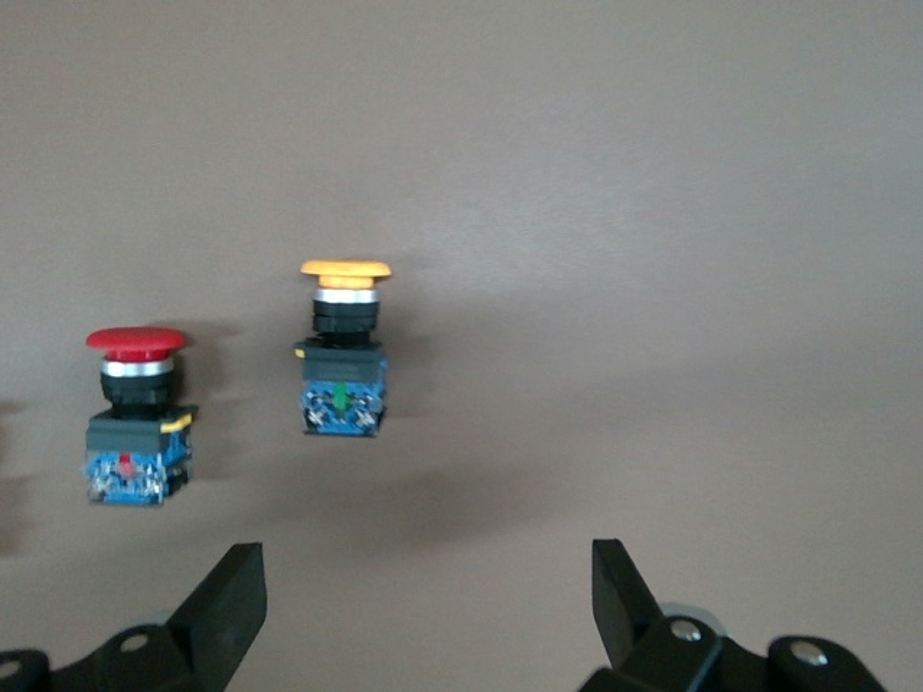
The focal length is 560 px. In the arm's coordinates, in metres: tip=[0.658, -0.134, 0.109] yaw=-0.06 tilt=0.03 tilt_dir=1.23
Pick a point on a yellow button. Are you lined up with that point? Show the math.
Yellow button: pixel (345, 351)
Going straight down, the gripper lands at: (439, 446)
Offset right in the image ≈ -0.040 m
Offset up in the image ≈ 0.051 m
Image right, in the arm's axes = (cos(yaw), sin(yaw)) = (cos(-0.06), sin(-0.06)) = (0.998, -0.060)
Image up, in the arm's axes = (-sin(yaw), cos(yaw)) = (0.060, 0.998)
Move = offset right × image right + offset up × image up = -0.040 × (0.998, -0.060) + 0.051 × (0.060, 0.998) = (-0.037, 0.053) m
New position = tip + move = (0.658, -0.134) + (-0.037, 0.053) = (0.621, -0.081) m
Length of the move = √((-0.037)² + 0.053²) = 0.065 m
Lined up (within 0.02 m)? 0.065 ≥ 0.02, so no
